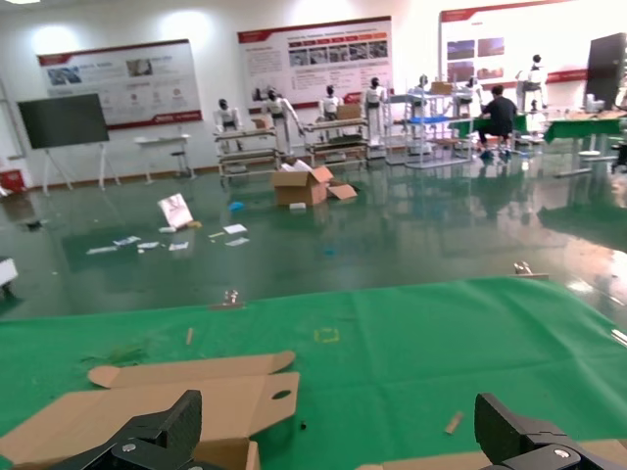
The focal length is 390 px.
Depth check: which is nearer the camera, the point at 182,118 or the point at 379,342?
The point at 379,342 is nearer the lens.
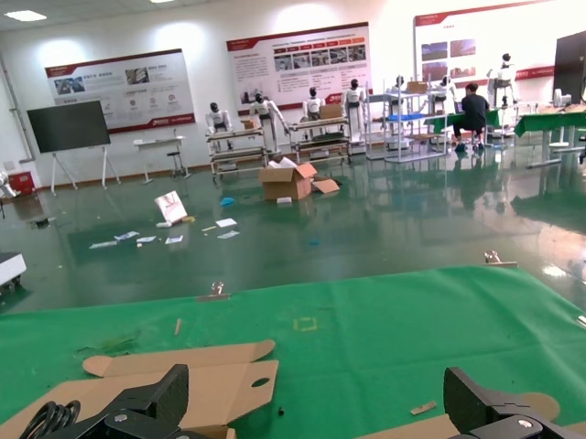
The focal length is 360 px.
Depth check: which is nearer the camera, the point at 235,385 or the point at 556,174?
The point at 235,385 is nearer the lens.
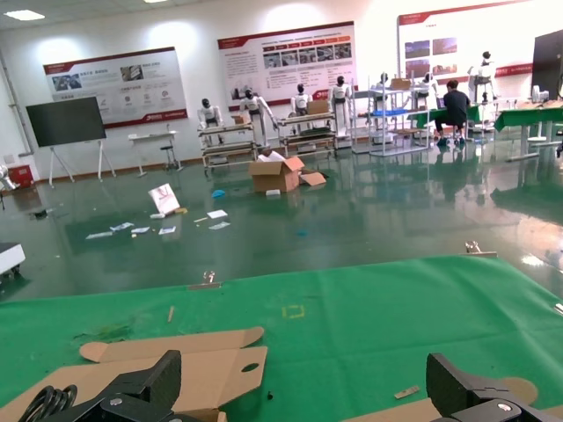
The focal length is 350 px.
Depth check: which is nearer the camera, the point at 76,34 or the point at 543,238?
The point at 543,238 is nearer the lens.
